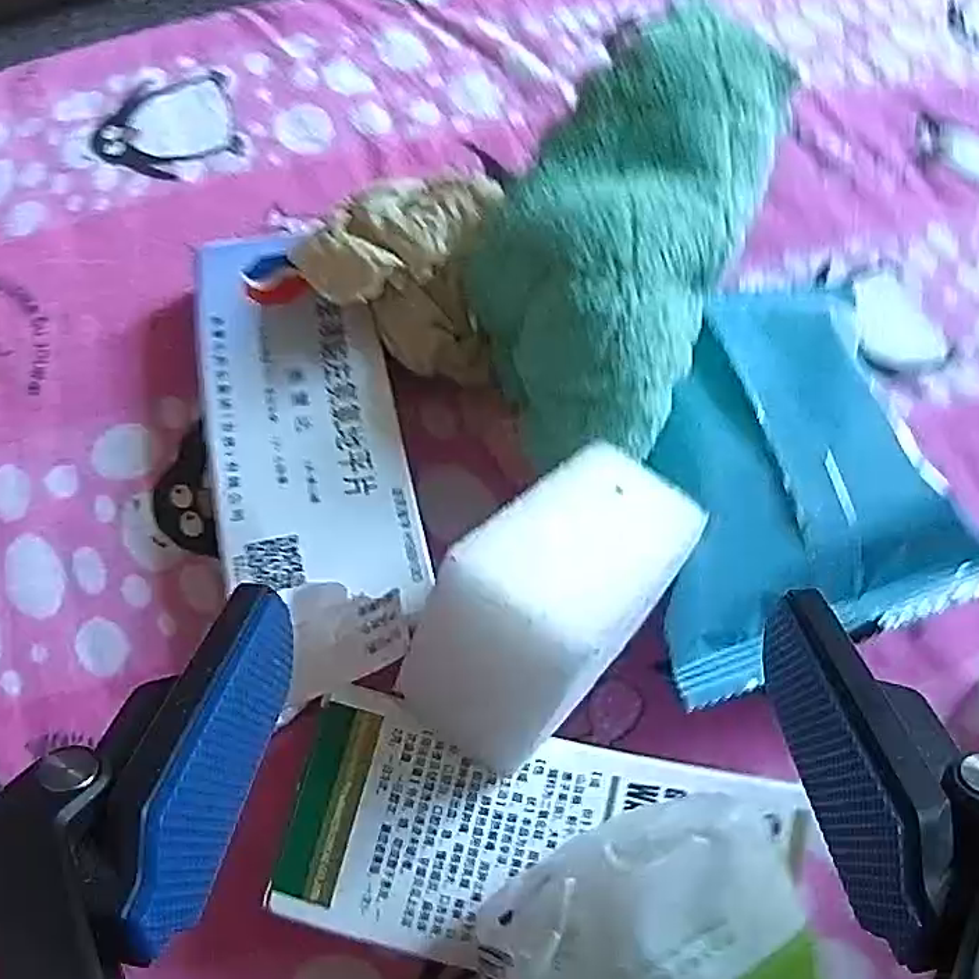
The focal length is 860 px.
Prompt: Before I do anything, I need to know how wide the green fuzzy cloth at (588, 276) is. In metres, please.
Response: approximately 0.052 metres

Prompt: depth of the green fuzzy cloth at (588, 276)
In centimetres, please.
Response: approximately 17.7 centimetres

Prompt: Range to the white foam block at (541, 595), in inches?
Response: approximately 5.5 inches

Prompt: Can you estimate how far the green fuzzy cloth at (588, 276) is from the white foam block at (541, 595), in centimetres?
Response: approximately 7.0 centimetres

